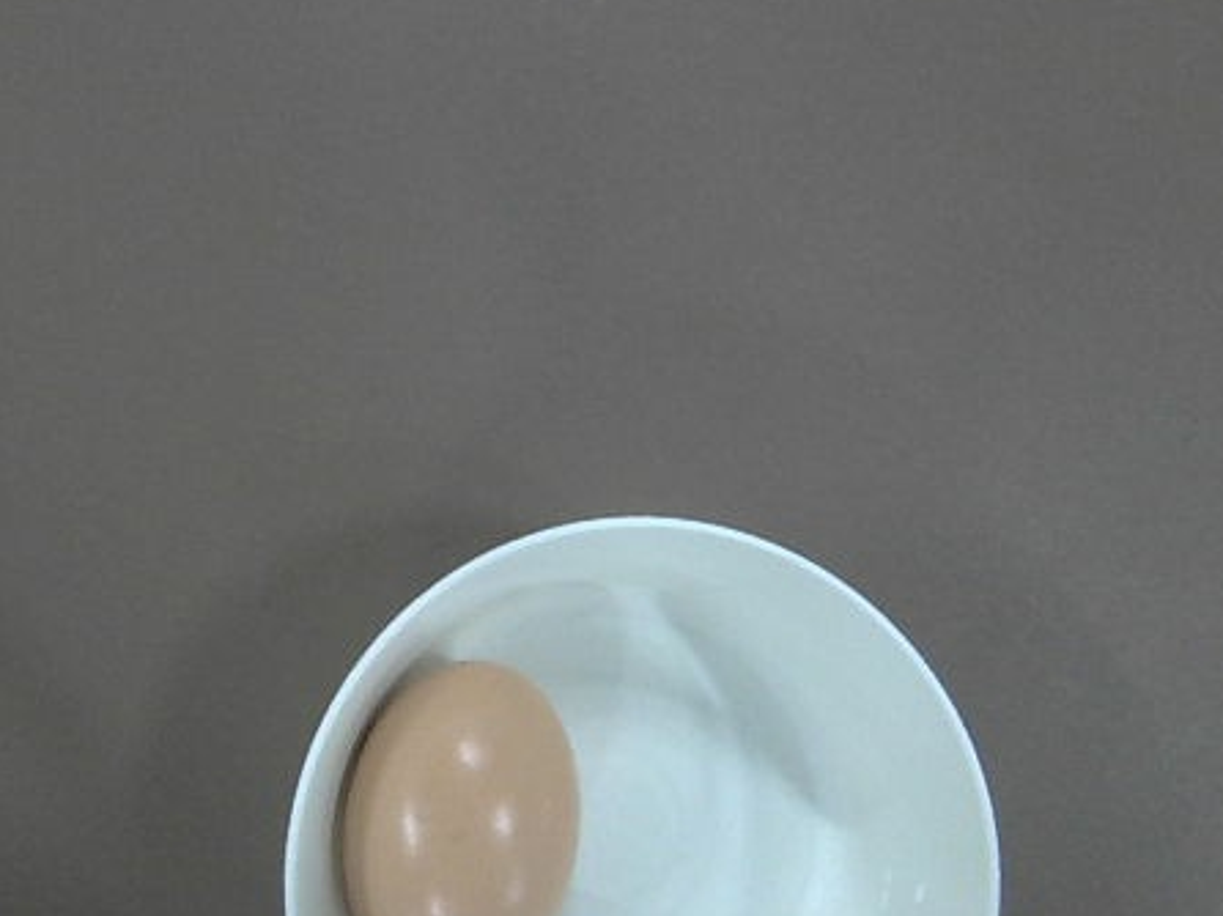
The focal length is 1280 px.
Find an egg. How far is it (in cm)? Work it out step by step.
Location: (459, 813)
Edges: (341, 829), (577, 829)
Span in the image = 577 - 341 = 236 px
Real span: about 4.1 cm
Distance from the camera = focal length * real span / span in the image = 1280 * 4.1 / 236 = 22.2 cm
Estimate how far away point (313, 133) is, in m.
0.263
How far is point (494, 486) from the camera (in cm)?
25.9
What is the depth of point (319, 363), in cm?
25.9
